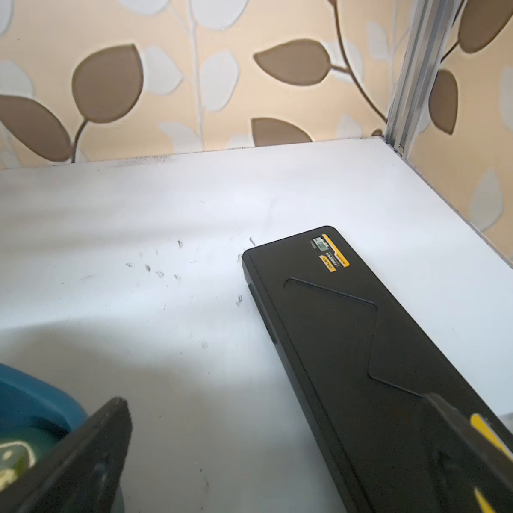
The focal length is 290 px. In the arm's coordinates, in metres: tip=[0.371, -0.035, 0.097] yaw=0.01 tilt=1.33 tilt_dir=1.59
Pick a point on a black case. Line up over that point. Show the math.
Black case: at (362, 362)
Going straight down, the gripper lands at: (272, 489)
Offset right in the image ≈ 0.057 m
Offset up in the image ≈ 0.055 m
Image right, in the arm's axes = (cos(yaw), sin(yaw)) = (cos(0.01), sin(0.01)) = (1.000, 0.010)
Image up, in the arm's axes = (-sin(yaw), cos(yaw)) = (-0.010, 1.000)
Move = offset right × image right + offset up × image up = 0.057 × (1.000, 0.010) + 0.055 × (-0.010, 1.000) = (0.056, 0.056) m
New position = tip + move = (0.371, -0.035) + (0.056, 0.056) = (0.427, 0.021) m
Distance to move = √(0.056² + 0.056²) = 0.079 m
Lined up before the move (within 0.02 m)? 0.079 ≥ 0.02, so no
